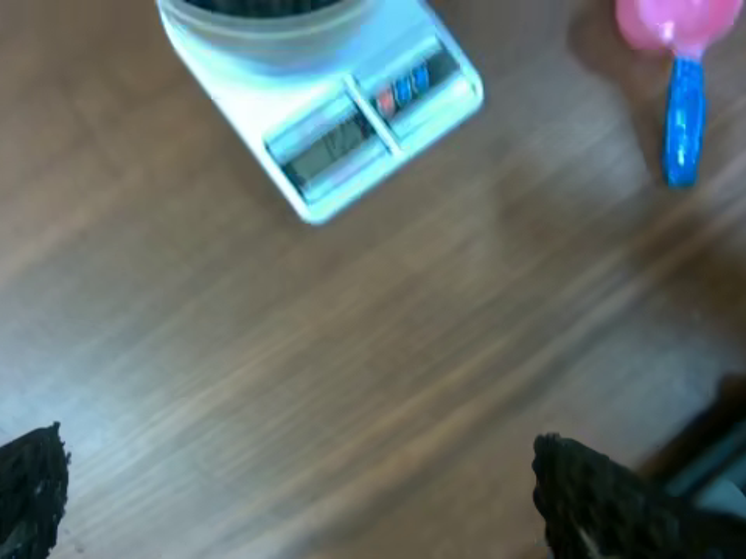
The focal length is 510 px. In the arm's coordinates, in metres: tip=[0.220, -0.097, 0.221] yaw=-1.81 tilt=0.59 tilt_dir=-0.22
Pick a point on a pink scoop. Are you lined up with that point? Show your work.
Pink scoop: at (678, 25)
Spot straight below the gripper: (315, 380)
Gap right in the image ≈ 0.236 m
Gap up in the image ≈ 0.235 m
Image right, in the arm's axes = (cos(yaw), sin(yaw)) = (cos(-1.81), sin(-1.81)) = (-0.237, -0.972)
Image up, in the arm's axes = (-sin(yaw), cos(yaw)) = (0.972, -0.237)
Move = gap right × image right + gap up × image up = 0.236 × (-0.237, -0.972) + 0.235 × (0.972, -0.237) = (0.172, -0.285) m
Goal = tip + move = (0.220, -0.097) + (0.172, -0.285) = (0.392, -0.382) m
Length of the move = √(0.172² + (-0.285)²) = 0.333 m
Lined up (within 0.02 m)? 0.333 ≥ 0.02, so no
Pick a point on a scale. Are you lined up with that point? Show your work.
Scale: at (344, 83)
Spot straight below the gripper: (315, 380)
Gap right in the image ≈ 0.016 m
Gap up in the image ≈ 0.192 m
Image right, in the arm's axes = (cos(yaw), sin(yaw)) = (cos(-1.81), sin(-1.81)) = (-0.237, -0.972)
Image up, in the arm's axes = (-sin(yaw), cos(yaw)) = (0.972, -0.237)
Move = gap right × image right + gap up × image up = 0.016 × (-0.237, -0.972) + 0.192 × (0.972, -0.237) = (0.183, -0.061) m
Goal = tip + move = (0.220, -0.097) + (0.183, -0.061) = (0.403, -0.158) m
Length of the move = √(0.183² + (-0.061)²) = 0.193 m
Lined up (within 0.02 m)? 0.193 ≥ 0.02, so no
